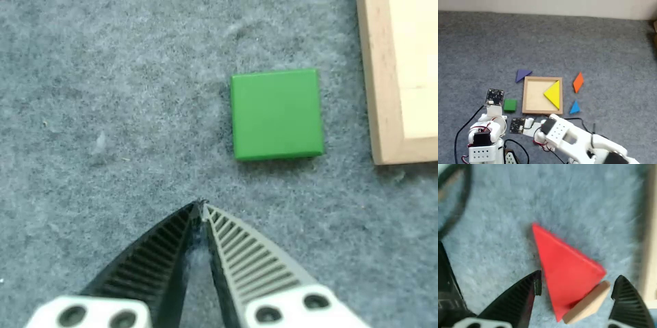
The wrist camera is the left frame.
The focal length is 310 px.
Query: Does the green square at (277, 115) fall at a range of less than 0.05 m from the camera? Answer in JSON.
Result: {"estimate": false}
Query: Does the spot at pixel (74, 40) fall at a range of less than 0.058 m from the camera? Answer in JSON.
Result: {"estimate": false}
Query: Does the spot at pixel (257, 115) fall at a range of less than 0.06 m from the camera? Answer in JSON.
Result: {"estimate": false}
